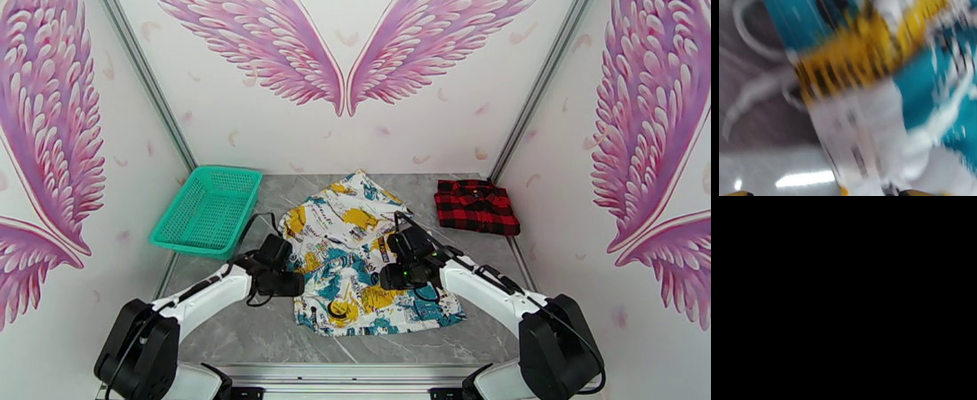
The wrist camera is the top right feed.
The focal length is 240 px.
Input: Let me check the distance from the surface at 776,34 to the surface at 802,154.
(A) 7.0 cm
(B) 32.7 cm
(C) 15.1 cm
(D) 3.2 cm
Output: A
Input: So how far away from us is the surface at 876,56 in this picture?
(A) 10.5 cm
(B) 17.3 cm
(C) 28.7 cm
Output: A
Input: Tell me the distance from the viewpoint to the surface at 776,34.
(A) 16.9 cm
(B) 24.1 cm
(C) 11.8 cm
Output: C
